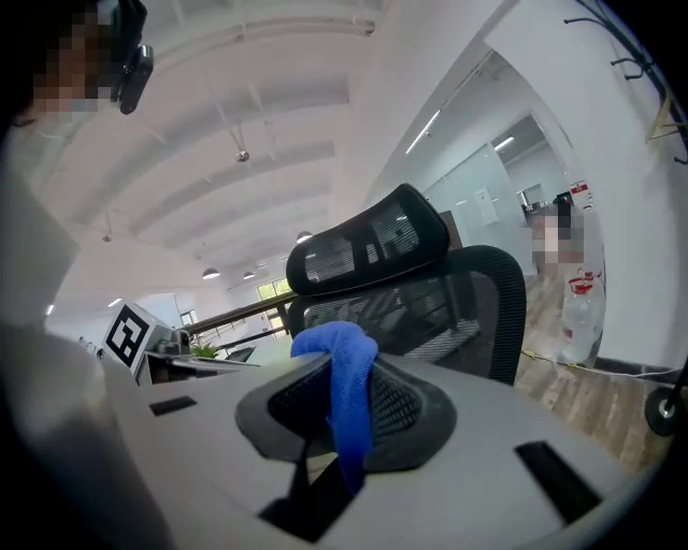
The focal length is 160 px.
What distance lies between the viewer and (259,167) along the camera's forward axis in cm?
281.2

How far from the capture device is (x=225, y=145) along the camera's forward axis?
6.422 ft

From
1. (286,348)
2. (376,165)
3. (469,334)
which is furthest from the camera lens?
(376,165)

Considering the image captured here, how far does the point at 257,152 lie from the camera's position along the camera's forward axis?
2433mm

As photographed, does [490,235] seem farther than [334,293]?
Yes

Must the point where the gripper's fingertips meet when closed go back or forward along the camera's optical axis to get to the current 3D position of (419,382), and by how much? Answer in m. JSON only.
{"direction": "back", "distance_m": 0.044}

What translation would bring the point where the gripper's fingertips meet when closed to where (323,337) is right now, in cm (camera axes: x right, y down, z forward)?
(-1.1, -0.7, 0.3)

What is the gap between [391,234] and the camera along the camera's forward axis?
0.910ft

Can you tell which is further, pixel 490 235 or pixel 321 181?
pixel 321 181

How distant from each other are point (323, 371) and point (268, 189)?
4.55 meters

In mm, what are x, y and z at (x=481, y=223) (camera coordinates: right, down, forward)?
(2609, -971, 2632)

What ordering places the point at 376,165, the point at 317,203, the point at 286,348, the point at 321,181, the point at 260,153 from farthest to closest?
1. the point at 317,203
2. the point at 321,181
3. the point at 260,153
4. the point at 376,165
5. the point at 286,348

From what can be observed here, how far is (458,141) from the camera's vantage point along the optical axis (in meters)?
2.15

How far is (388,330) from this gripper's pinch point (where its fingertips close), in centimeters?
22.5

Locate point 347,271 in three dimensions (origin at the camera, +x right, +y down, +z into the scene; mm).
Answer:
(-3, -4, 348)

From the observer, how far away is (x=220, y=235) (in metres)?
4.29

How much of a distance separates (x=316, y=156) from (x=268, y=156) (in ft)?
3.50

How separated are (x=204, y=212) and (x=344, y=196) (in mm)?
3576

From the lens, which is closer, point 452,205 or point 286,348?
point 286,348

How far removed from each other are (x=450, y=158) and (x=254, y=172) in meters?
4.06

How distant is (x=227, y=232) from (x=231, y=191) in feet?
5.87

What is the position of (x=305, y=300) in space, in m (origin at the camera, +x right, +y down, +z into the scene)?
(-0.116, 0.074, 0.427)

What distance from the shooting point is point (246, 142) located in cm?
211.5

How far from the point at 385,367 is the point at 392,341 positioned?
9.64 inches

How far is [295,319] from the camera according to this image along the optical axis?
43.8cm

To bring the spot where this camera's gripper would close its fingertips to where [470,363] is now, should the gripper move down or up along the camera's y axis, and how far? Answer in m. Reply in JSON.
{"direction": "down", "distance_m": 0.102}

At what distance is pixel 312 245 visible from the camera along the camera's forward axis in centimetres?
39.3
